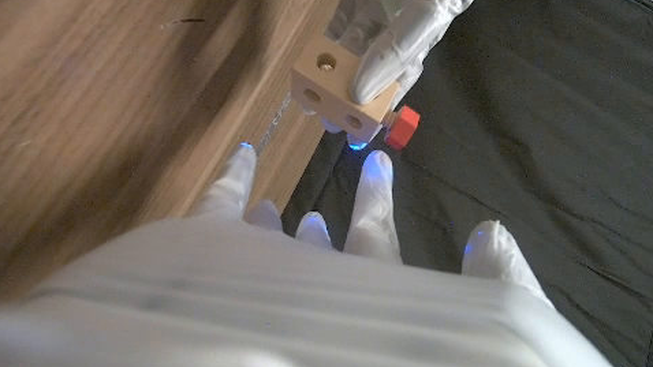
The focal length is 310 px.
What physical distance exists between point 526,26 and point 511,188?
1.332ft

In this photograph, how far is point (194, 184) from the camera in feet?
0.928

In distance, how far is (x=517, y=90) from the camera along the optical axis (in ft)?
2.355

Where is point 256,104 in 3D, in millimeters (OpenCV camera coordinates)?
(-73, -76, 328)

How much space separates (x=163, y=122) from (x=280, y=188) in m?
0.323

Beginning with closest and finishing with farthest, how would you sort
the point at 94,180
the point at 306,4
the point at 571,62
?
the point at 94,180
the point at 306,4
the point at 571,62

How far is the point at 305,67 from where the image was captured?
7.64 inches

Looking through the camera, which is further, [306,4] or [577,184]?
[577,184]

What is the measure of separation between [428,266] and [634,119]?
625 millimetres

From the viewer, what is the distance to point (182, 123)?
0.234m

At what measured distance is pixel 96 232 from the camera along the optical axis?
0.660 feet

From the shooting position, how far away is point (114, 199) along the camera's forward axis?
0.204m

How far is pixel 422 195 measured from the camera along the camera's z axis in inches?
25.47

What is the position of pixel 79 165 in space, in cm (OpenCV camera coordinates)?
(-13.3, -0.9, 17.3)

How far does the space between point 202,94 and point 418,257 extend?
509mm

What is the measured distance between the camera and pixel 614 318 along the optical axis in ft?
1.930

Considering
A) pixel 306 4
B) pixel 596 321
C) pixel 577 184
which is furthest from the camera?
pixel 577 184

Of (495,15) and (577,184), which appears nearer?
(577,184)

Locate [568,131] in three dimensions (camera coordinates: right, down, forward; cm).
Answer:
(57.2, -11.2, 69.5)

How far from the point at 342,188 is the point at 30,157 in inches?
20.59

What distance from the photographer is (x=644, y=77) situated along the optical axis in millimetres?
737

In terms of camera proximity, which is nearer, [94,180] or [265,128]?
[94,180]

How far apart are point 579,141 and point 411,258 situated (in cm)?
48.7
